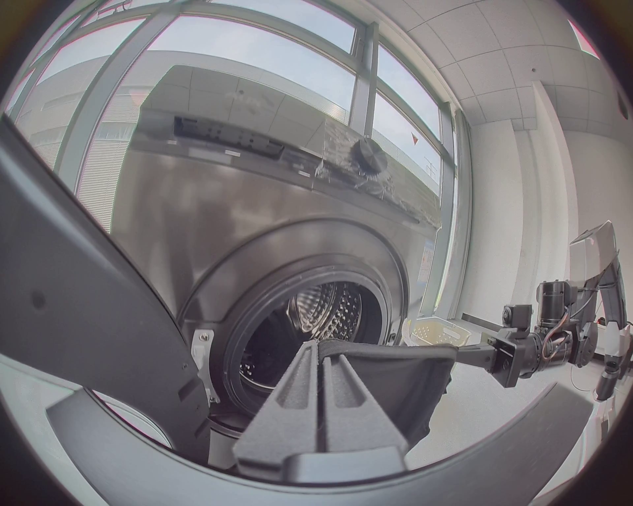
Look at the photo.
110 mm: is the surface at [367, 149] farther than that from the camera?
A: No
B: Yes
B

How far away from the viewer does the surface at [460, 331] sit?
A: 352 mm
B: 698 mm
C: 1382 mm
D: 2739 mm
B

Tell me how far into the scene the surface at [225, 160] sits, measured from the camera.
A: 240 mm
B: 93 mm
C: 149 mm
C

Please identify which of the surface at [397, 257] and the surface at [173, 235] is nearest the camera.
A: the surface at [173, 235]
B: the surface at [397, 257]
A

Need the farther of the surface at [298, 204] and the surface at [365, 208] from the camera.
A: the surface at [365, 208]
B: the surface at [298, 204]
A

